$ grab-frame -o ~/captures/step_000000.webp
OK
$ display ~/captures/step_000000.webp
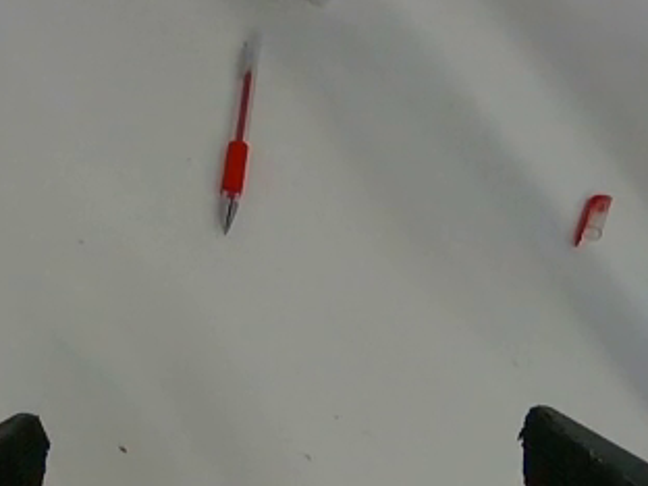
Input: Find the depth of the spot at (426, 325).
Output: roughly 42.0 centimeters
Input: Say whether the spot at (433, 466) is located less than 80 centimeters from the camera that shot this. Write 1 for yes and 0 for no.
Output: 1
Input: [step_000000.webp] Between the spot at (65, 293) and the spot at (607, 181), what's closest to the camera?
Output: the spot at (65, 293)
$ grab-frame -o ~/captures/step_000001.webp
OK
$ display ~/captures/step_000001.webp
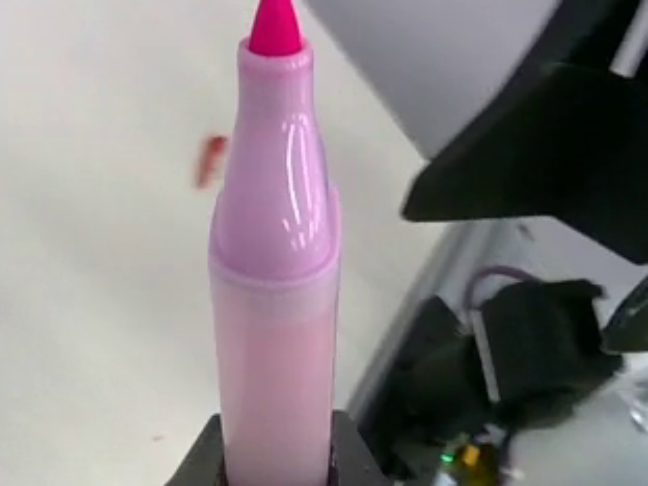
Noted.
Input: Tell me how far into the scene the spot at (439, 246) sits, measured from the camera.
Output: roughly 71.8 centimeters
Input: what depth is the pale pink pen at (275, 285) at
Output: roughly 8.5 centimeters
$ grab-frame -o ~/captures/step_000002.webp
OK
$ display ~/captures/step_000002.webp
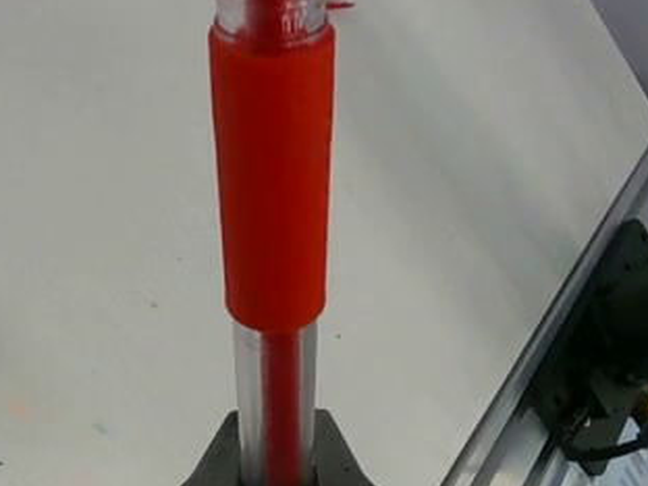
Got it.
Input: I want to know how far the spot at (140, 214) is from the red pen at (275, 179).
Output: roughly 27.3 centimeters
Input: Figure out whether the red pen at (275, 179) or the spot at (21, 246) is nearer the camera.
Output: the red pen at (275, 179)
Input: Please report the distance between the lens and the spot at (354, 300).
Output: roughly 39.9 centimeters
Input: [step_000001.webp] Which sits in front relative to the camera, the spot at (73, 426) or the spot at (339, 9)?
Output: the spot at (73, 426)
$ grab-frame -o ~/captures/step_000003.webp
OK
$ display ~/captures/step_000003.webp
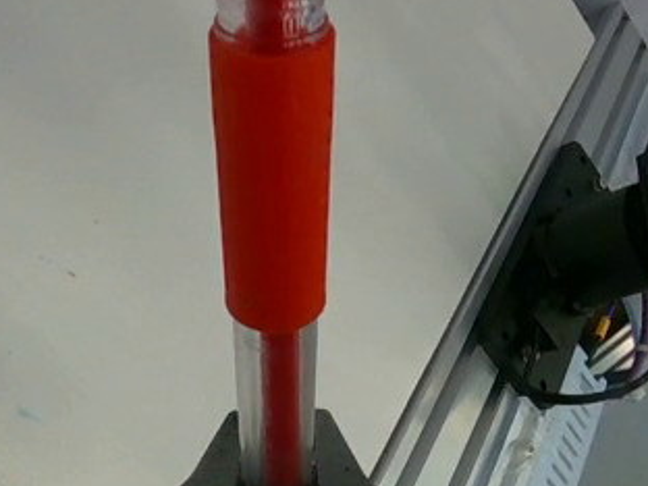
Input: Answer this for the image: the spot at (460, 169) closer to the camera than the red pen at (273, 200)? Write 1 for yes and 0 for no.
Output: 0
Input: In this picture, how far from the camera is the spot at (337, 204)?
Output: roughly 40.9 centimeters
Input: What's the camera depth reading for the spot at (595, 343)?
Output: roughly 52.1 centimeters
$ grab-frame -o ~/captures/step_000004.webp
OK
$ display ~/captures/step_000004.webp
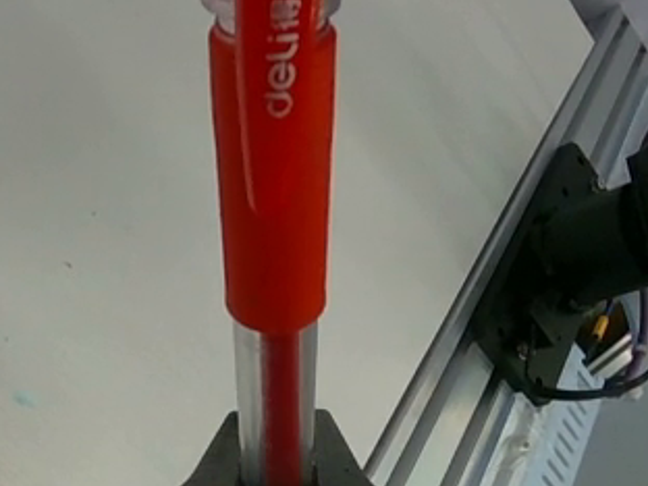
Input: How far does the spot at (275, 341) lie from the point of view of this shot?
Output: roughly 8.5 centimeters
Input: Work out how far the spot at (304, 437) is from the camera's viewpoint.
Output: roughly 9.7 centimeters
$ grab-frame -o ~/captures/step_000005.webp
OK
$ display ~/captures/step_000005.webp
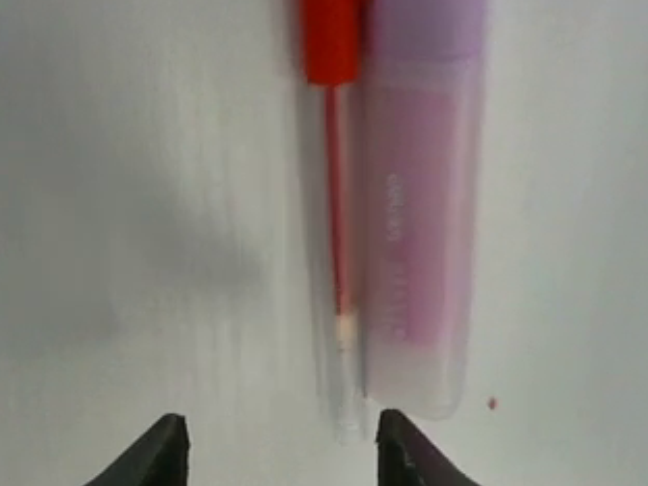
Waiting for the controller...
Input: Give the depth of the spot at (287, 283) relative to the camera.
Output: roughly 17.7 centimeters
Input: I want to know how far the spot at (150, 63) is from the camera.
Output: roughly 15.2 centimeters
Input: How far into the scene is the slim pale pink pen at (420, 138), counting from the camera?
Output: roughly 16.6 centimeters
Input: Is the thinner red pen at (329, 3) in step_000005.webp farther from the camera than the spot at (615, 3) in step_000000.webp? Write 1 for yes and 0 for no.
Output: 0
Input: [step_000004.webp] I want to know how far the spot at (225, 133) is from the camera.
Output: roughly 7.0 centimeters
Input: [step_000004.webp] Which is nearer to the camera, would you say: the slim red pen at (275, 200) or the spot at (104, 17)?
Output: the slim red pen at (275, 200)
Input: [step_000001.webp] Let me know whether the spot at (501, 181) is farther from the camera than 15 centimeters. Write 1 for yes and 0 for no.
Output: 1
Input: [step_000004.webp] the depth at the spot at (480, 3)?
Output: roughly 57.5 centimeters
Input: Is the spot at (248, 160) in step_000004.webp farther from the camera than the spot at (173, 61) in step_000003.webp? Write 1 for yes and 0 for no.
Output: 0
